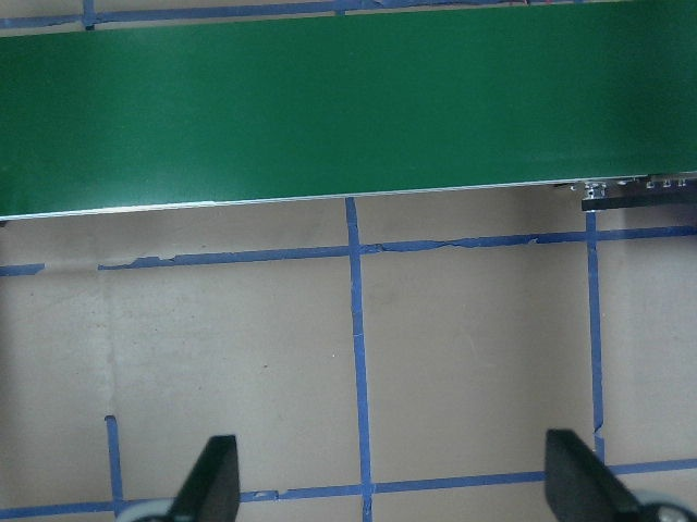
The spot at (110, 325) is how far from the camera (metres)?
0.499 m
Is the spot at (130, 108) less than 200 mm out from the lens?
No
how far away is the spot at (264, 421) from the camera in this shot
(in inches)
20.0 in
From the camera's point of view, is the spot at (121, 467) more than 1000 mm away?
No
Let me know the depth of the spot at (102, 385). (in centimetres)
50.1 cm
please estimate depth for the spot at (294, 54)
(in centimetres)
42.5 cm
